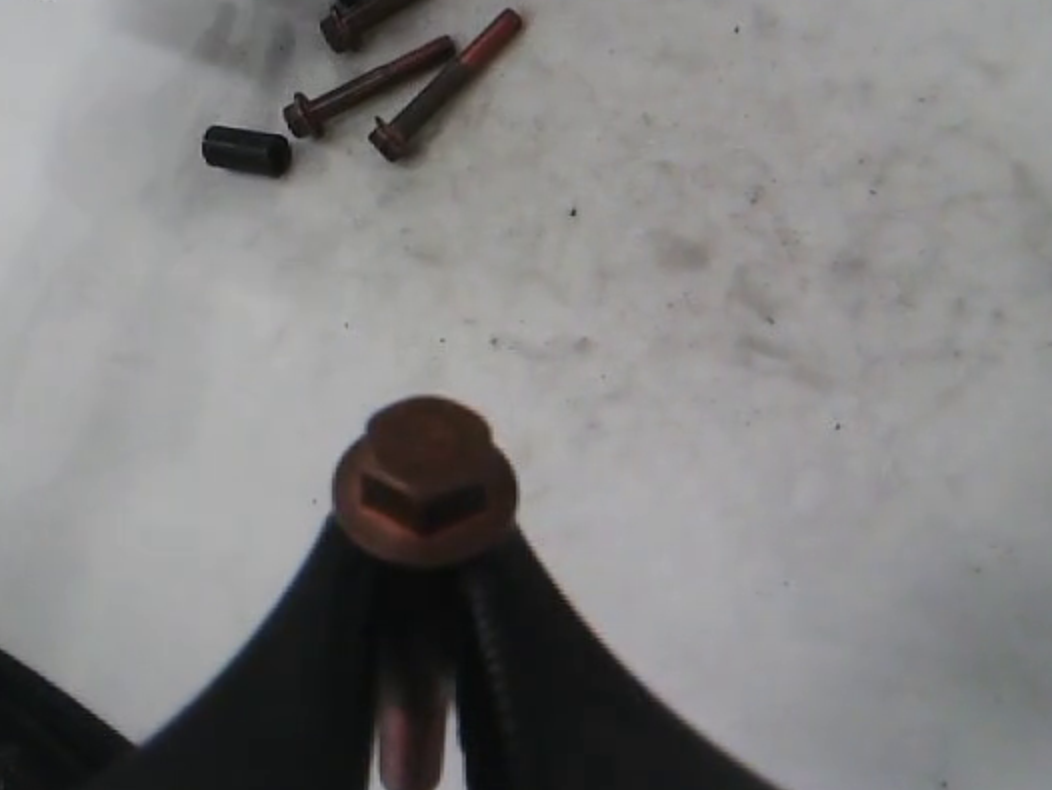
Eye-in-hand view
To grasp the bolt at 427,479, what opening width is needed?
0.019 meters
Which has the larger distance to the camera, the loose bolts at 385,85 or the bolt at 427,479?
the loose bolts
Estimate the distance from the camera to the lone sleeve at 245,153.
0.399 meters
